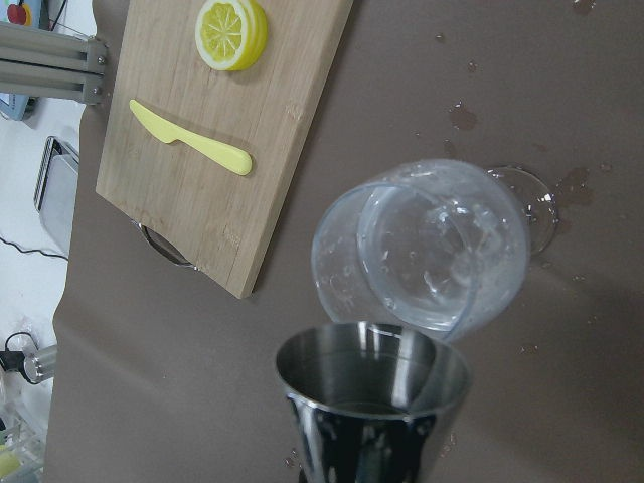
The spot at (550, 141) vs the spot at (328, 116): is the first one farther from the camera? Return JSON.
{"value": false}
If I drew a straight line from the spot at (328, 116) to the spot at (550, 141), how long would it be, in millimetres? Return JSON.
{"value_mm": 170}
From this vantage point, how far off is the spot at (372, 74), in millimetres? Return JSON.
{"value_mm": 361}
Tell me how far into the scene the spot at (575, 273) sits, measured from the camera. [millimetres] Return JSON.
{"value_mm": 309}
